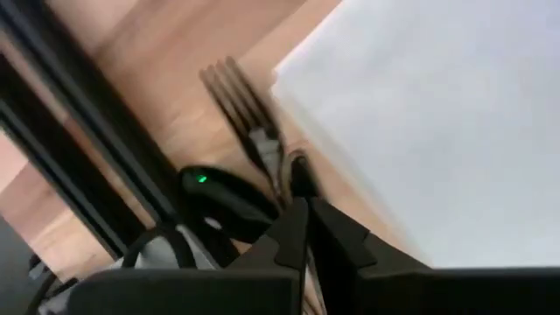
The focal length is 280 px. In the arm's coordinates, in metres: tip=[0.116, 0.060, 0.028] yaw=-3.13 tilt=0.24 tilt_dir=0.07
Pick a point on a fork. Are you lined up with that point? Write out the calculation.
Fork: at (249, 122)
Spot straight below the gripper: (320, 173)
Error right in the image: about -0.037 m
Error up in the image: about 0.024 m
Image right, in the arm's axes = (cos(yaw), sin(yaw)) = (cos(-3.13), sin(-3.13)) = (-1.000, -0.012)
Image up, in the arm's axes = (-sin(yaw), cos(yaw)) = (0.012, -1.000)
Move = error right * image right + error up * image up = -0.037 * (-1.000, -0.012) + 0.024 * (0.012, -1.000) = (0.037, -0.024) m
Goal = tip + move = (0.116, 0.060) + (0.037, -0.024) = (0.153, 0.036) m
Length of the move = sqrt(0.037^2 + (-0.024)^2) = 0.044 m
Lined up (within 0.02 m)? 0.044 >= 0.02, so no
